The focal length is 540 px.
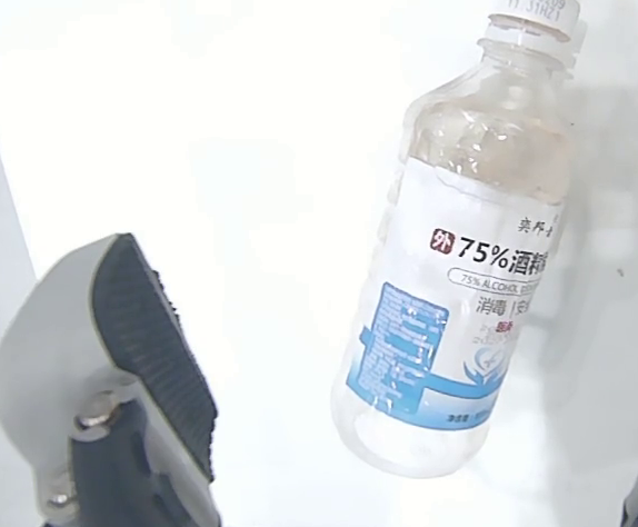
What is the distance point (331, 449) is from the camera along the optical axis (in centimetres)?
28.4

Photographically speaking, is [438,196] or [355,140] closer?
[438,196]

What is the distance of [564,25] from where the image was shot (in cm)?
15.0

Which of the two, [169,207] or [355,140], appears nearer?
[355,140]

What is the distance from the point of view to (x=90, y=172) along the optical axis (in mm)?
283

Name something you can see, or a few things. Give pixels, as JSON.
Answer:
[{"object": "clear bottle", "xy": [461, 251]}]

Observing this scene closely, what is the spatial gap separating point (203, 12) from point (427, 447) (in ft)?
0.668

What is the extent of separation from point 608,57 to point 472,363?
130 millimetres

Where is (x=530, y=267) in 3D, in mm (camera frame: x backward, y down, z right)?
(-170, 1, 71)

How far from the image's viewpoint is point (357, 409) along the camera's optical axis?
0.656 feet

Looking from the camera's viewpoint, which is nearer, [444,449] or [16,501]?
[444,449]

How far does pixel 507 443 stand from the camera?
0.250 metres

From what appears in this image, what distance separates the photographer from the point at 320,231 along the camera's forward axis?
0.822ft

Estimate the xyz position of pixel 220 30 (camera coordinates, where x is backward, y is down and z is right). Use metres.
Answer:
(-0.239, -0.102, -0.043)

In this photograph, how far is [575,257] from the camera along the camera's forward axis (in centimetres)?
21.4

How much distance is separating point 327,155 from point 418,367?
10.6 centimetres

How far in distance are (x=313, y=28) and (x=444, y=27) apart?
55 mm

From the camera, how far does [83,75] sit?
26.9 cm
